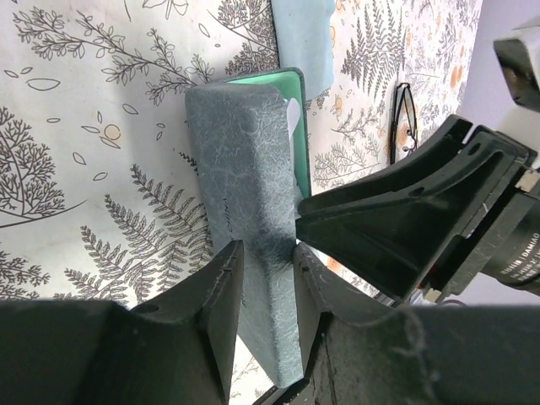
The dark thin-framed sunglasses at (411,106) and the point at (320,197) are 29.5 cm apart.
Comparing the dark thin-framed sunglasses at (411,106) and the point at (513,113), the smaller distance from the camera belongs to the point at (513,113).
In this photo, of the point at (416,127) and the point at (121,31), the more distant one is the point at (416,127).
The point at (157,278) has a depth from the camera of 19.0 cm.
